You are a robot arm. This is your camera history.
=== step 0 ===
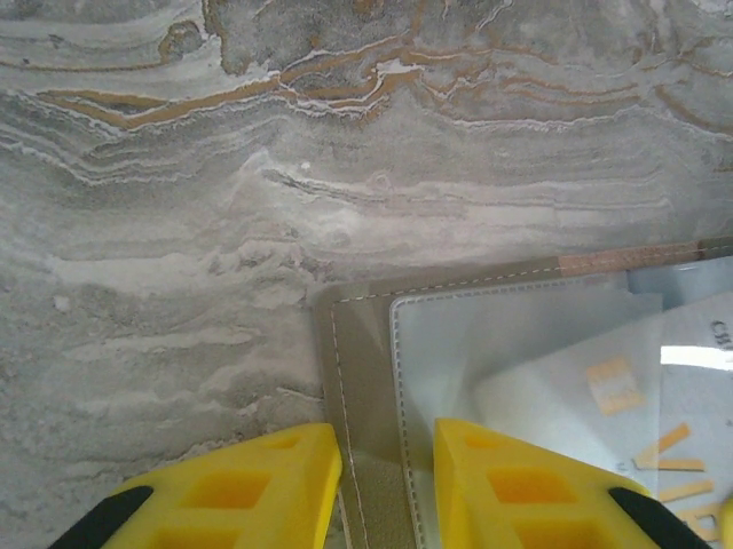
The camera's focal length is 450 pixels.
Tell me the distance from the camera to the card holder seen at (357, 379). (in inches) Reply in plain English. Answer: The camera is separated from the card holder seen at (357, 379) by 3.8 inches.
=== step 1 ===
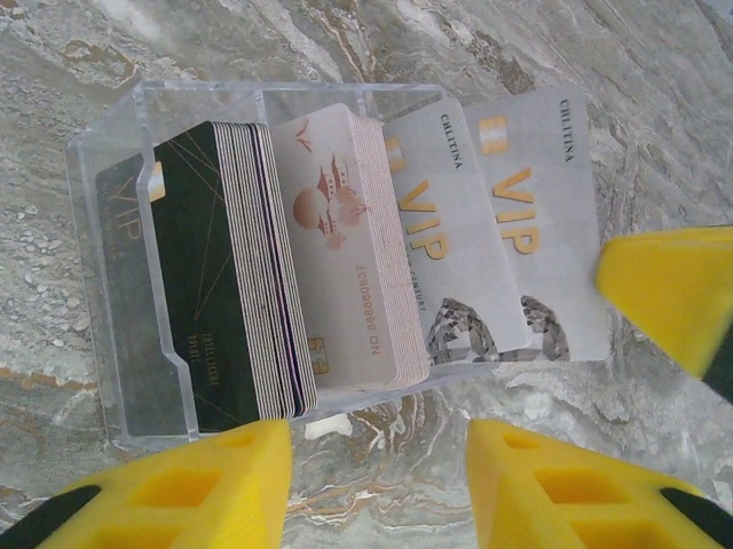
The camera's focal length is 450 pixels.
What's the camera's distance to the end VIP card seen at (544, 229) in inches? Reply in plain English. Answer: The end VIP card seen at (544, 229) lies at roughly 5.7 inches from the camera.
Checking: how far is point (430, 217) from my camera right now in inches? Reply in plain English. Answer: Relative to the camera, point (430, 217) sits at a depth of 6.0 inches.
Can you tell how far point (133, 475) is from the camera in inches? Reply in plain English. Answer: Looking through the camera, point (133, 475) is about 2.6 inches away.
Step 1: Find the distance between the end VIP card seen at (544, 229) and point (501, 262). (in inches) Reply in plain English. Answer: Between the end VIP card seen at (544, 229) and point (501, 262), the distance is 0.7 inches.
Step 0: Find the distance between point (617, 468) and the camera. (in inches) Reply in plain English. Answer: From where the picture was taken, point (617, 468) is about 4.4 inches away.
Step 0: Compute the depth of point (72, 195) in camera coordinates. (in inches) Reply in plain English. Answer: Point (72, 195) lies at roughly 3.3 inches from the camera.
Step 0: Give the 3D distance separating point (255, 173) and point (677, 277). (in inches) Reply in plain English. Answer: The straight-line distance between point (255, 173) and point (677, 277) is 4.4 inches.
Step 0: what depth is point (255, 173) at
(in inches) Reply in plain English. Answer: The estimated depth of point (255, 173) from the camera is 3.7 inches.
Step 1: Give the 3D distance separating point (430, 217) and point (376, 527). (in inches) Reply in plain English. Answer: Straight-line distance, point (430, 217) to point (376, 527): 5.3 inches.
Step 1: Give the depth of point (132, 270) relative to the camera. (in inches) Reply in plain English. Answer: Looking through the camera, point (132, 270) is about 6.0 inches away.
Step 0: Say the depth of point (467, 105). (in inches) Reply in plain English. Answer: In camera coordinates, point (467, 105) has a depth of 4.2 inches.
